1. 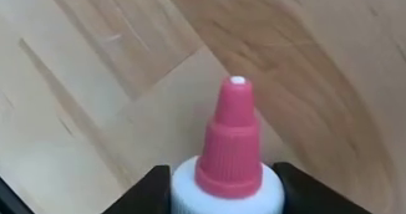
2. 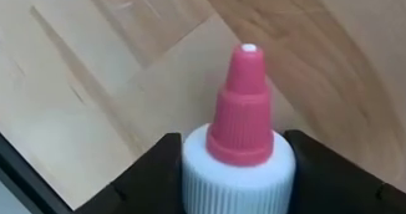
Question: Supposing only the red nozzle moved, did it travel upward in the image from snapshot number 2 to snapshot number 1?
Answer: No

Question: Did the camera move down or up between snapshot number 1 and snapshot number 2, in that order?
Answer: Down

